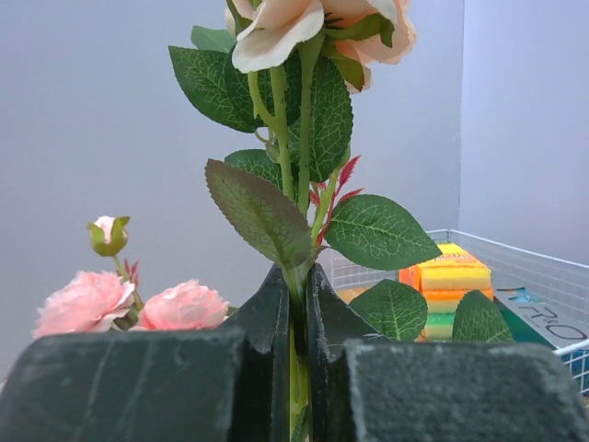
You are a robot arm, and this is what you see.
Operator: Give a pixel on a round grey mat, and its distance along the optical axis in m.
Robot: I can't see the round grey mat here.
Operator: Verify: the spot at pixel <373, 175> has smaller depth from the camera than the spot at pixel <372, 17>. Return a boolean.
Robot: False
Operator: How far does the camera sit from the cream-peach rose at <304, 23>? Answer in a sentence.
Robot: The depth is 0.100 m.
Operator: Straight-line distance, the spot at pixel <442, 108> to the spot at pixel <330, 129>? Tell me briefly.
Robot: Just about 0.491 m.
